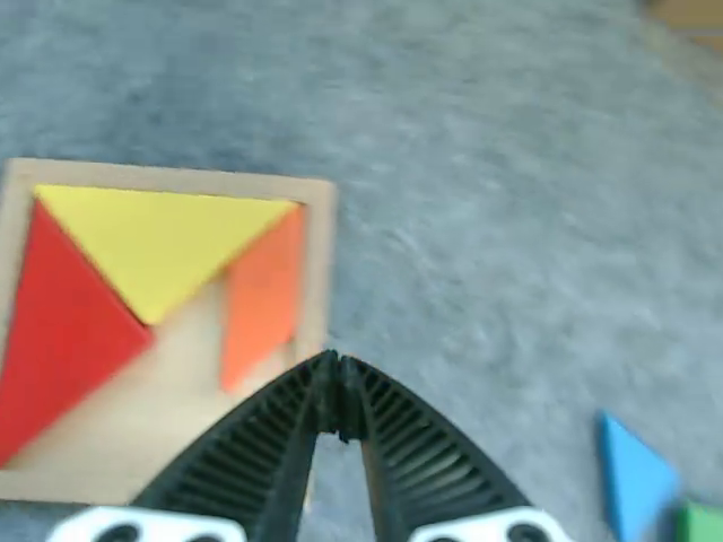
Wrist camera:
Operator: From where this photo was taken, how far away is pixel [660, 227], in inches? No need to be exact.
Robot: Around 8 inches.
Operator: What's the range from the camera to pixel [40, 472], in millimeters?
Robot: Maybe 176 millimeters.
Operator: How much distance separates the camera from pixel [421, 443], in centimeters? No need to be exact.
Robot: Roughly 9 centimeters.
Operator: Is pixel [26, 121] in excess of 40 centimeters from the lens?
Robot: No.
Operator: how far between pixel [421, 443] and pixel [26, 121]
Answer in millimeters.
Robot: ~200 millimeters
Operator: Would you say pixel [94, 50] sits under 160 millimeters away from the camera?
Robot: No.
